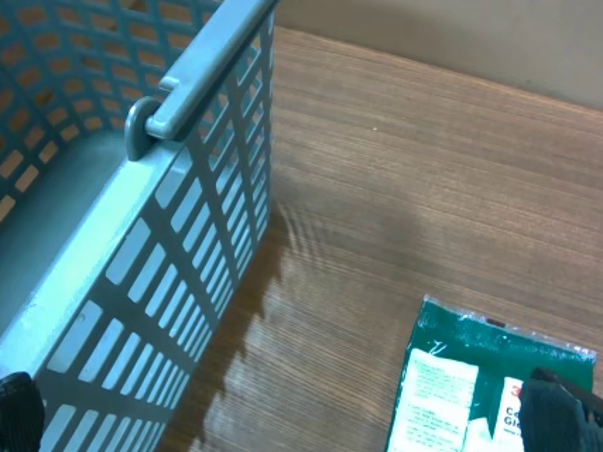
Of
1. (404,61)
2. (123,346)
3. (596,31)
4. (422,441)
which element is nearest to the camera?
(123,346)

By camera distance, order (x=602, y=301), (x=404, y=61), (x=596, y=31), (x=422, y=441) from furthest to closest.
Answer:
1. (x=404, y=61)
2. (x=596, y=31)
3. (x=602, y=301)
4. (x=422, y=441)

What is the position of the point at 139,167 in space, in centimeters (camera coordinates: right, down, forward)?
(-5.2, -1.9, 14.6)

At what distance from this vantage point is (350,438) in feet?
1.15

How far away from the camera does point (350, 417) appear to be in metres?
0.36

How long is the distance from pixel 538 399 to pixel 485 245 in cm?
35.6

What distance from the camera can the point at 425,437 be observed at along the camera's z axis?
0.34 meters

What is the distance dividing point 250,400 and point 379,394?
10.3 cm

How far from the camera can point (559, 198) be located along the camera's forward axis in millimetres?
441

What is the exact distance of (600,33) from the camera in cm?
43.1

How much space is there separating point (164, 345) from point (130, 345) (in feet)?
0.17

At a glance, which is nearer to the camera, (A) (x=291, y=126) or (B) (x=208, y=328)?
(B) (x=208, y=328)

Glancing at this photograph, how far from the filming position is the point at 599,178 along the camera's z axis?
1.471ft

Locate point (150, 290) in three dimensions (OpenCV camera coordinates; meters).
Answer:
(-0.067, 0.029, 0.200)

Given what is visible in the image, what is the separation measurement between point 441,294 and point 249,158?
0.22 meters

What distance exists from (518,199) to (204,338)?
0.32 m

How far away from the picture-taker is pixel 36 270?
0.40 metres

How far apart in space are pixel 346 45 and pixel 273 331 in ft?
1.16

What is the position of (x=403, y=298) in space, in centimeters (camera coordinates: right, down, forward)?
(8.8, 6.3, 40.1)

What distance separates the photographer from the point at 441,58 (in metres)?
0.52

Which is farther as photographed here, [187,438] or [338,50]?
[338,50]

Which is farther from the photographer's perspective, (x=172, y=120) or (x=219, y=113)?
(x=219, y=113)

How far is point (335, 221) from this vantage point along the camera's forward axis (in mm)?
441
